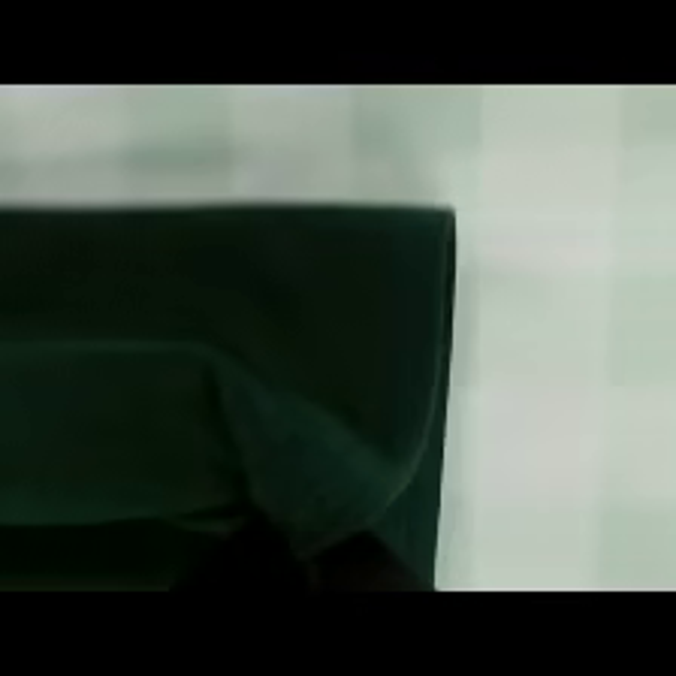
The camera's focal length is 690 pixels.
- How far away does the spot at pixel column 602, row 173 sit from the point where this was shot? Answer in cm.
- Around 22 centimeters.
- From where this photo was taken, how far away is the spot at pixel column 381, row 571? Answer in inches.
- About 5 inches from the camera.
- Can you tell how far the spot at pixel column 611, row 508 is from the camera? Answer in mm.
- Depth: 237 millimeters.
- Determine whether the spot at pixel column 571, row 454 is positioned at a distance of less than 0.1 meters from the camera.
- No
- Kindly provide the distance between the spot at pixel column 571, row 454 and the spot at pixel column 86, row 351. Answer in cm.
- It comes to 17 centimeters.
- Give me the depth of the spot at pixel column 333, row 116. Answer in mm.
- Approximately 228 millimeters.
